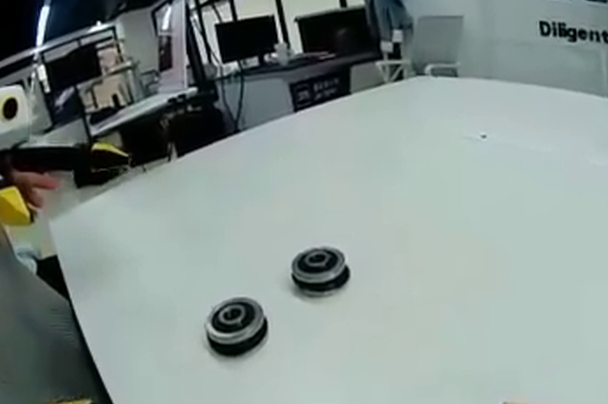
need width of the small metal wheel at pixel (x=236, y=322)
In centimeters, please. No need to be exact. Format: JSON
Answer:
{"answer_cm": 4}
